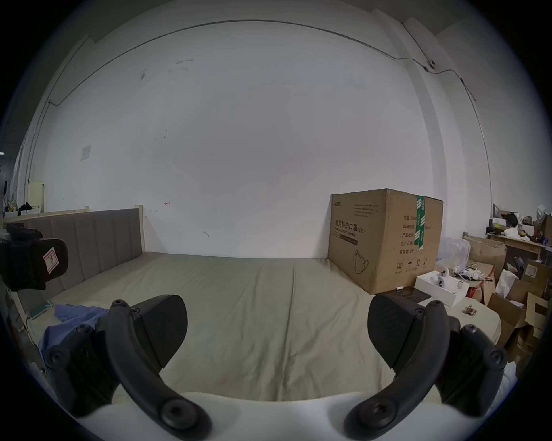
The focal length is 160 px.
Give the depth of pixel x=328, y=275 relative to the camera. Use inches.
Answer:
34.5 inches.
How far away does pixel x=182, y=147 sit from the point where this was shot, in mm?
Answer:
I'd say 1035 millimetres.
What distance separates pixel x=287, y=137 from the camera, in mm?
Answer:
Estimated at 1110 millimetres.
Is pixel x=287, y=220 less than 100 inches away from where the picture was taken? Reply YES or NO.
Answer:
YES
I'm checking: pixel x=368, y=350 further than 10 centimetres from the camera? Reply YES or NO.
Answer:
YES
